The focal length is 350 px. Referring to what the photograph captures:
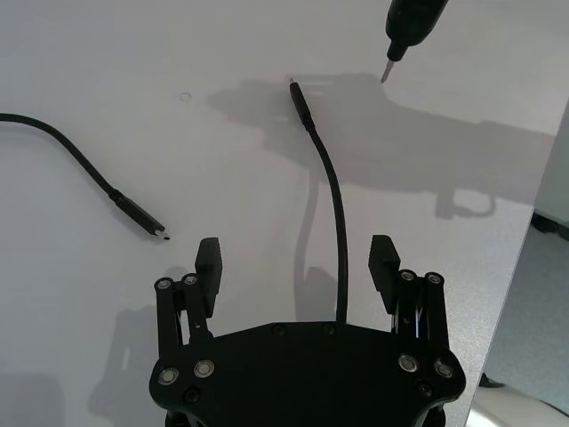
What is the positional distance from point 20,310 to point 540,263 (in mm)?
1894

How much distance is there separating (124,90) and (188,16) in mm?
101

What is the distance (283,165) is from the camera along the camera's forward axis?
231 mm

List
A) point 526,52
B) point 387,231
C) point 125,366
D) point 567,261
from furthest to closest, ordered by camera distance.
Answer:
point 567,261, point 526,52, point 387,231, point 125,366

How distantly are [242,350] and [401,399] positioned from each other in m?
0.05

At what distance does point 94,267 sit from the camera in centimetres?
17.8

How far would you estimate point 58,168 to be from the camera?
20.2 cm

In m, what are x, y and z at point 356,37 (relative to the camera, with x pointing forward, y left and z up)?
(0.315, -0.066, 0.161)

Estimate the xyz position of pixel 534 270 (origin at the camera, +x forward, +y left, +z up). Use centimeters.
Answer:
(152.4, -110.5, -24.6)

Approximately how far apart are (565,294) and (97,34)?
1.91 m

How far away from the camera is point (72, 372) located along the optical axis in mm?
155

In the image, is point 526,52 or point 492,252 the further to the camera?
point 526,52

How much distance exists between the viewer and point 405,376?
98 mm

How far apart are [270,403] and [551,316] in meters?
1.77

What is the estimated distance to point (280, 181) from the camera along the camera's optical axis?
0.23m

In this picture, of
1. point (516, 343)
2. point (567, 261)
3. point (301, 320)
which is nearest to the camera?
point (301, 320)

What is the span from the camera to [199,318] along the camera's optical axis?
133 millimetres

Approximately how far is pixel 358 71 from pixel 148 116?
6.80 inches

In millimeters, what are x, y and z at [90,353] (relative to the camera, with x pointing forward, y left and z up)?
(159, 89, -64)

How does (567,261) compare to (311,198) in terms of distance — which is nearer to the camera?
(311,198)

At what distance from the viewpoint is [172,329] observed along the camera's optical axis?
0.13 meters

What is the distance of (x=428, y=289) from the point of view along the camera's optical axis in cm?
14.1

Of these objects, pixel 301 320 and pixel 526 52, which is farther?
pixel 526 52
